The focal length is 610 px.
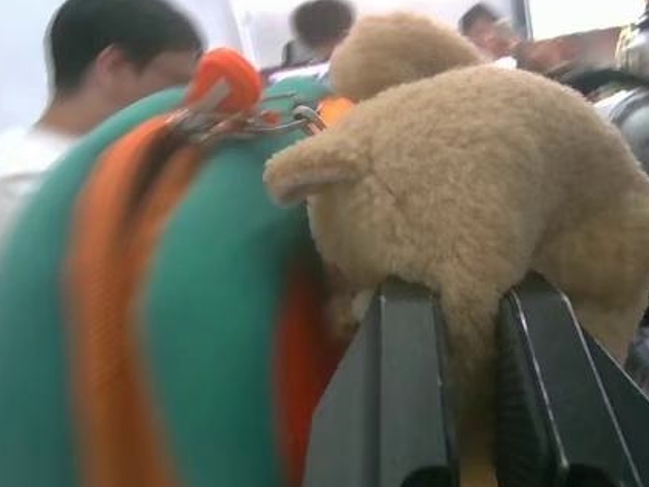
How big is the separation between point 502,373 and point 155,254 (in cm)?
5.8

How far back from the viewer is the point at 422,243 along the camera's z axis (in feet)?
0.273

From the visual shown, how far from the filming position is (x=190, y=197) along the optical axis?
0.362 ft

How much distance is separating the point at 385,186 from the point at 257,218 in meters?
0.029

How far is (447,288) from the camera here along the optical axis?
0.262 feet

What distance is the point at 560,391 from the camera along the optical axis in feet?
0.209

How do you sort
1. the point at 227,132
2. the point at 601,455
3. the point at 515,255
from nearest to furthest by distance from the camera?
the point at 601,455 → the point at 515,255 → the point at 227,132

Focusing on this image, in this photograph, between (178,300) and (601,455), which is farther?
(178,300)

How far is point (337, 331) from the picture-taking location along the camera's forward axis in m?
0.110

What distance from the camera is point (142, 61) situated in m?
0.916

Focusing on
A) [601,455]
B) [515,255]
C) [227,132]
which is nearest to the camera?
[601,455]

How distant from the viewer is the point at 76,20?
2.958 feet

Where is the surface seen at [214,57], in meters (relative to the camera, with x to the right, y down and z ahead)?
(-0.023, -0.038, 0.128)

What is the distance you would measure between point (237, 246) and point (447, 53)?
0.218ft

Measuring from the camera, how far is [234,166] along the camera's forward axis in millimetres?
117

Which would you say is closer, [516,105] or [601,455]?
[601,455]

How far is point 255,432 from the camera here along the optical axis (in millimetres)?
93

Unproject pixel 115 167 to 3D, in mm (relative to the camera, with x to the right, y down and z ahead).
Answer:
(-37, -14, 113)

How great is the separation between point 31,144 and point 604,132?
3.090 ft

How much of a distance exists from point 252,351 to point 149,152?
4.5 cm

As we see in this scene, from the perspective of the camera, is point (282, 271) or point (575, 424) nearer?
point (575, 424)

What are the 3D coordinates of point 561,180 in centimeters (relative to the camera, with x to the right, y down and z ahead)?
(3.9, -1.0, 9.6)

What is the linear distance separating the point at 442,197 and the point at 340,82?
57 mm
